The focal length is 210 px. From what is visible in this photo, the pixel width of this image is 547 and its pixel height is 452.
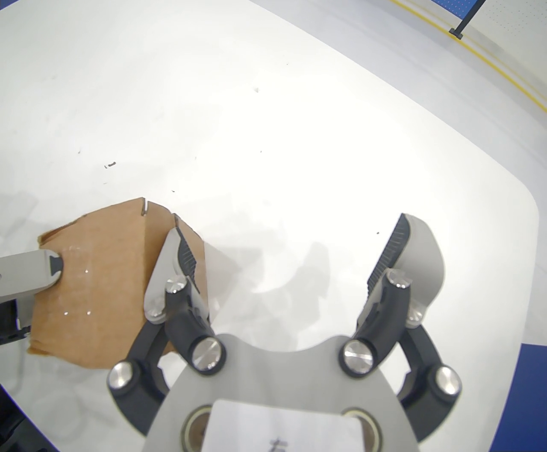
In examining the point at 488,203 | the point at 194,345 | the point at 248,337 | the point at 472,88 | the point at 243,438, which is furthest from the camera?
the point at 472,88

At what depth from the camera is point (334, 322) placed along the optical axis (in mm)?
203

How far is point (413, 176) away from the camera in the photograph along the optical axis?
0.287 metres

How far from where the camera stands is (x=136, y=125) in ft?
0.782

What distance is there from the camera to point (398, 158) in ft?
0.964

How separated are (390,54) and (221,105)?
6.313ft

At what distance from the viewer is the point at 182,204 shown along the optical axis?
217mm

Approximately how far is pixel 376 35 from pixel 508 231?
2.047 metres

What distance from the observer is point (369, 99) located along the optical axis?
12.85 inches

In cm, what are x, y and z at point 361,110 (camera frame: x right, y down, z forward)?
(12.5, -16.3, 31.4)

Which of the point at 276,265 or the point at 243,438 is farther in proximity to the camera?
the point at 276,265

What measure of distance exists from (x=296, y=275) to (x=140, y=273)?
145mm

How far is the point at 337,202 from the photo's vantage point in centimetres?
25.1

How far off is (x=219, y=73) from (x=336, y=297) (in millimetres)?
337

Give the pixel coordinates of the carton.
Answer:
[98,282]

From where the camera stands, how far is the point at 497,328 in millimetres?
229

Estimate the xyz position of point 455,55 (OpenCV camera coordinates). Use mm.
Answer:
(1584, -1453, 1733)

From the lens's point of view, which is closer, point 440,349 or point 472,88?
point 440,349
